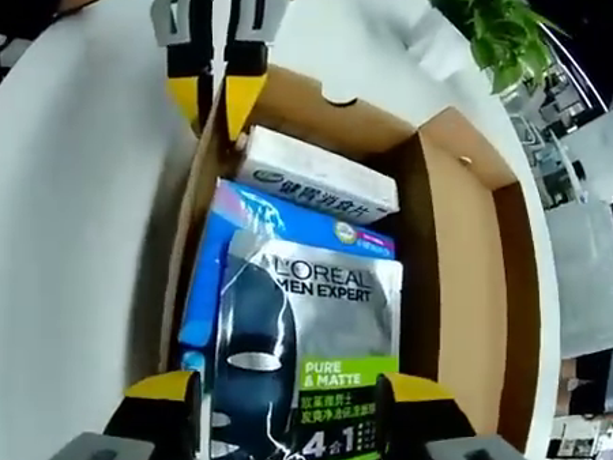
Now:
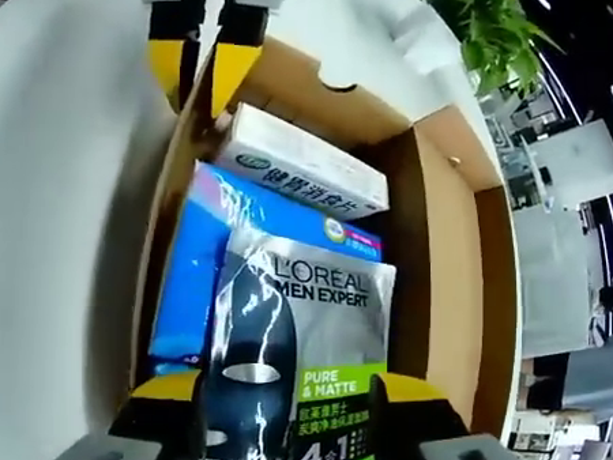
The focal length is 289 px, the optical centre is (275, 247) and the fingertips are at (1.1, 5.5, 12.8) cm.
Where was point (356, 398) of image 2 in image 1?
[361, 390]
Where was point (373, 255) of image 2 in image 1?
[386, 254]
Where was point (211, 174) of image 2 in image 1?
[231, 189]
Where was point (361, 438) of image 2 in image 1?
[369, 431]
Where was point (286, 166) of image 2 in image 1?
[297, 178]
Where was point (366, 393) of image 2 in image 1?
[372, 386]
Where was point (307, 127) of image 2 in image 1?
[317, 142]
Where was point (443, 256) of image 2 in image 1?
[453, 252]
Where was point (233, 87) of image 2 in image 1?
[246, 113]
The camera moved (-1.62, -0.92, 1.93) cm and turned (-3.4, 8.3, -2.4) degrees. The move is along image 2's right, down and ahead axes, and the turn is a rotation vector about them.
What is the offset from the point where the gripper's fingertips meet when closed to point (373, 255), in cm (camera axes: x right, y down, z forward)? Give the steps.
Same point in image 1: (386, 254)
Lens distortion: small
Without the rotation = (386, 254) rotated by (3.4, -8.3, 2.4) degrees = (340, 240)
Shift in x = 340 − 373 = -33 px
Pixels from centre = 340 − 275 = 65 px
Depth = (focal length × move right − pixels from centre × move ahead) / shift = (289 × (-1.62) − 65 × 1.93) / (-33) = (-468.18 − 125.45) / (-33) = -593.63 / (-33) = 18.0 cm
Right of the camera ≈ 6.4 cm
Down from the camera ≈ 0.5 cm
Offset = (right, down, depth) − fingertips = (6.4, 0.5, 18.0) − (1.1, 5.5, 12.8) = (5.3, -5.0, 5.2) cm
Between the fingers? no
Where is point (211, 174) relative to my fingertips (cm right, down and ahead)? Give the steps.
Same point in image 1: (231, 189)
Lens distortion: small
Without the rotation = (231, 189) rotated by (3.4, -8.3, 2.4) degrees = (189, 166)
Shift in x = 189 − 211 = -22 px
Pixels from centre = 189 − 275 = -86 px
Depth = (focal length × move right − pixels from centre × move ahead) / shift = (289 × (-1.62) − (-86) × 1.93) / (-22) = (-468.18 − (-165.98)) / (-22) = -302.2 / (-22) = 13.7 cm
Right of the camera ≈ -3.2 cm
Down from the camera ≈ -3.6 cm
Offset = (right, down, depth) − fingertips = (-3.2, -3.6, 13.7) − (1.1, 5.5, 12.8) = (-4.3, -9.1, 0.9) cm
Between the fingers? no
